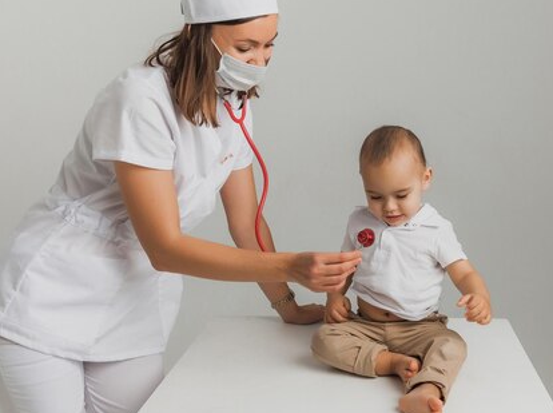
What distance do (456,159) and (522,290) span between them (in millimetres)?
386

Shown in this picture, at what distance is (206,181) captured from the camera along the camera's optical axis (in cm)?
184

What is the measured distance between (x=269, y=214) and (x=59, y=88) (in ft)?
2.01

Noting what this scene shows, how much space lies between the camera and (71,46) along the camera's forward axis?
2808mm

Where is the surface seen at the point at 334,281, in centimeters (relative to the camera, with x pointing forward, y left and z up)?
(160, -8, -11)

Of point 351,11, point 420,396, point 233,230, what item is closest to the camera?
point 420,396

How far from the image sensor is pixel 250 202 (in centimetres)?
202

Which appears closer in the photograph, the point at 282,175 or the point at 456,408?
the point at 456,408

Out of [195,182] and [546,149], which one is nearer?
[195,182]

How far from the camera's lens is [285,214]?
283 cm

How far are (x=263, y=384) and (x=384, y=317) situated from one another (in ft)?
0.84

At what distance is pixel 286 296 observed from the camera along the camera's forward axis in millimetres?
2068

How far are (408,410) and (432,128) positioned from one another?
128 centimetres

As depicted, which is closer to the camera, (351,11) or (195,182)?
(195,182)

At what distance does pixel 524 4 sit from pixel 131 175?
1.34 meters

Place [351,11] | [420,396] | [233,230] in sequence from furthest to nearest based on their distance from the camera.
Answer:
1. [351,11]
2. [233,230]
3. [420,396]

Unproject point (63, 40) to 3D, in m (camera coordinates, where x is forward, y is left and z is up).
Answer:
(2.81, 0.53, 0.41)

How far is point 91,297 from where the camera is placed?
6.08 ft

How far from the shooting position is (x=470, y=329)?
2.07 m

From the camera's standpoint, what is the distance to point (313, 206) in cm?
282

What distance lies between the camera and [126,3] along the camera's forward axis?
2.76m

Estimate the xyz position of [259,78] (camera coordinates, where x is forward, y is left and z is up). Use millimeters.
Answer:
(1739, 26, 198)

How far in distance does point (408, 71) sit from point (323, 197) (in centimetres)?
37
